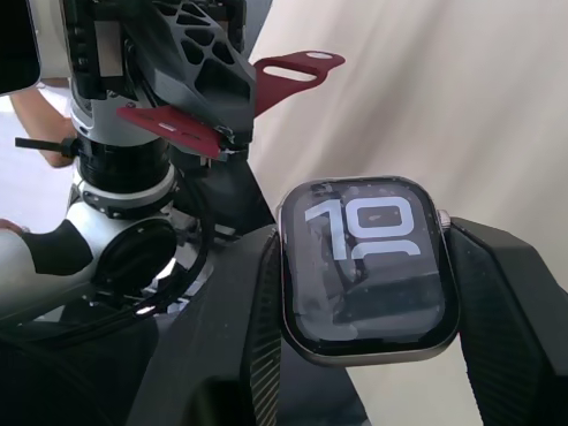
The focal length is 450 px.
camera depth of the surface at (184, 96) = 4.7 inches
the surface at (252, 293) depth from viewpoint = 2.9 inches
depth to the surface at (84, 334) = 11.2 inches
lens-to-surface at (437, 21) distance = 9.4 inches
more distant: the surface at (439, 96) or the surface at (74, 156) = the surface at (74, 156)
